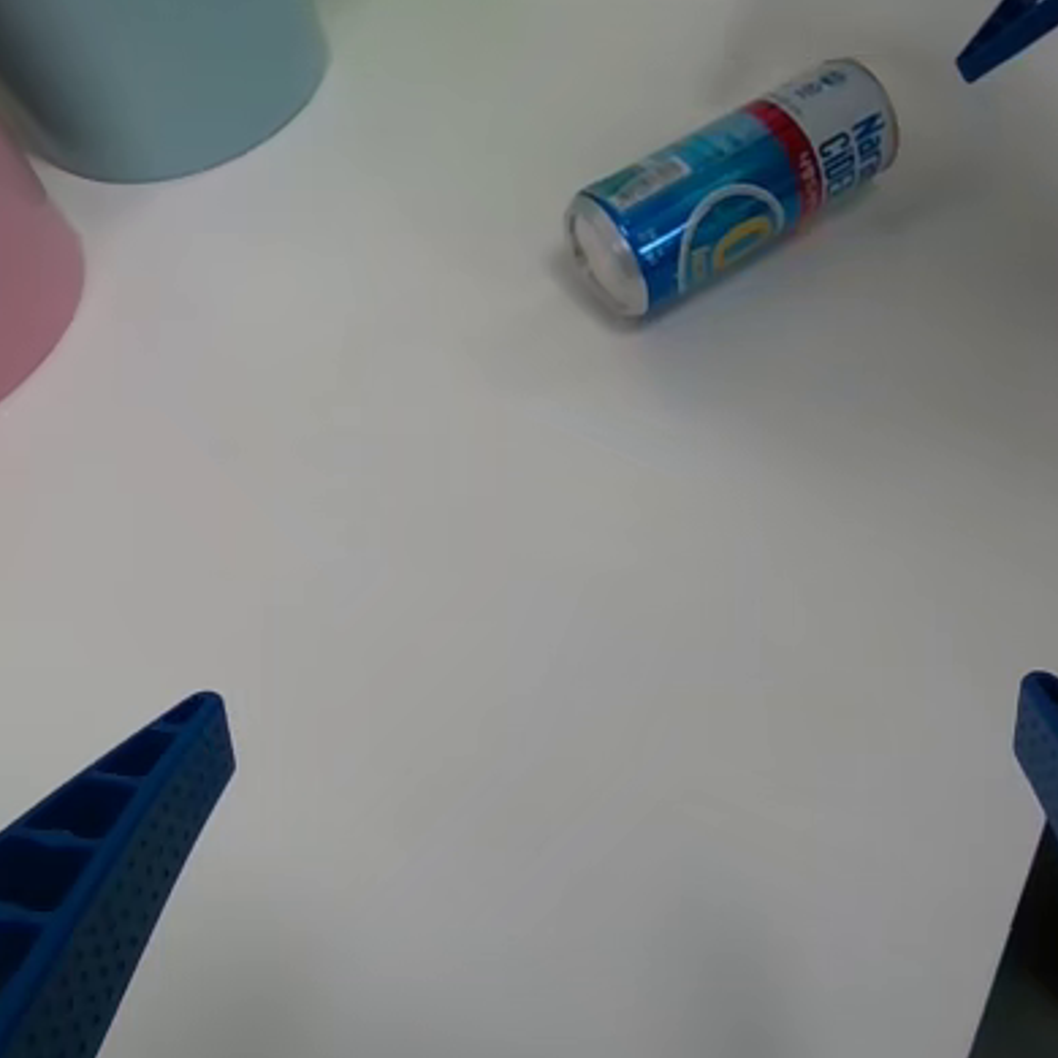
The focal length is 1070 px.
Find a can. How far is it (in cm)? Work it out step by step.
Position in the image: (671, 223)
Opposite edges: (582, 270), (890, 110)
Size in pixels = sqrt((890 - 582)**2 + (270 - 110)**2) = 347 px
Physical size ~ 13.8 cm
Depth = focal length * physical size / size in pixels = 1070 * 13.8 / 347 = 42.6 cm
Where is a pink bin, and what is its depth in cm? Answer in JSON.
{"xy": [33, 264], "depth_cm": 41.2}
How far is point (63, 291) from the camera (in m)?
0.43
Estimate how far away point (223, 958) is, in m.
0.31
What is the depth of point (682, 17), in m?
0.53
